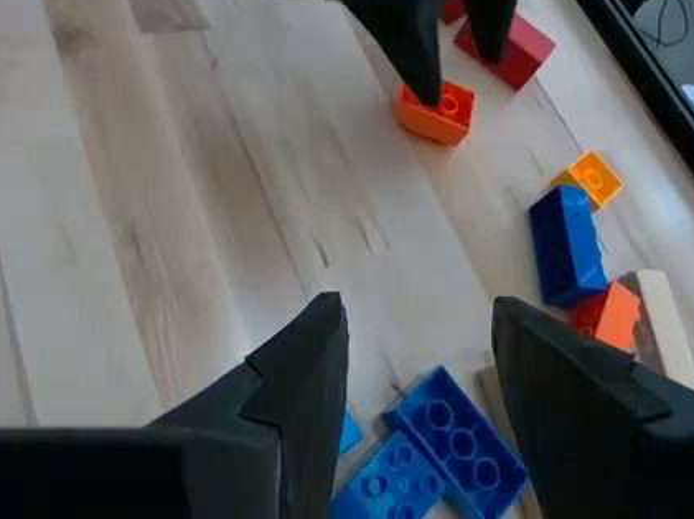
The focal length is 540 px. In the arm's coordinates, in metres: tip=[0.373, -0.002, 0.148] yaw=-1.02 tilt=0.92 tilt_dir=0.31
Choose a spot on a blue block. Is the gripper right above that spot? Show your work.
Blue block: pixel (437, 414)
Spot straight below the gripper: (291, 431)
Error right in the image ≈ 0.064 m
Error up in the image ≈ 0.009 m
Image right, in the arm's axes = (cos(yaw), sin(yaw)) = (cos(-1.02), sin(-1.02)) = (0.523, -0.852)
Image up, in the arm's axes = (-sin(yaw), cos(yaw)) = (0.852, 0.523)
Move = error right × image right + error up × image up = 0.064 × (0.523, -0.852) + 0.009 × (0.852, 0.523) = (0.041, -0.050) m
New position = tip + move = (0.373, -0.002) + (0.041, -0.050) = (0.414, -0.052) m
Length of the move = √(0.041² + (-0.050)²) = 0.065 m
Lined up (within 0.02 m)? 0.065 ≥ 0.02, so no
